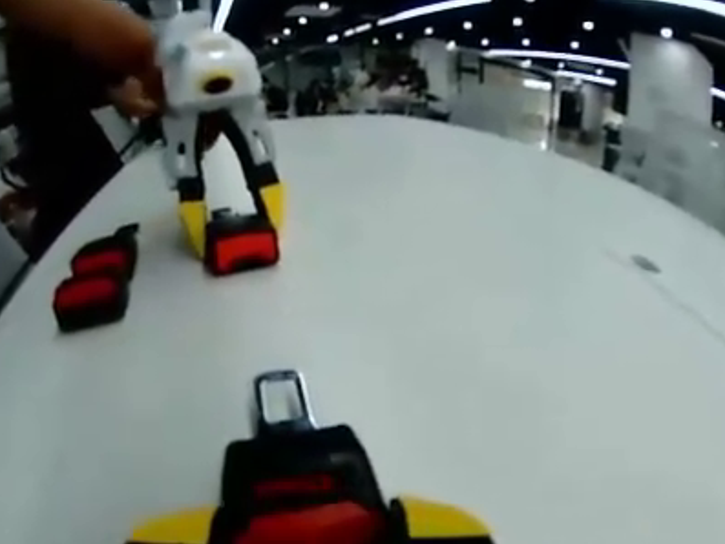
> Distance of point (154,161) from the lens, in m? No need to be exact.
0.82
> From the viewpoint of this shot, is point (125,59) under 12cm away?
no
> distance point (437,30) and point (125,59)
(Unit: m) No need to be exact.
6.34
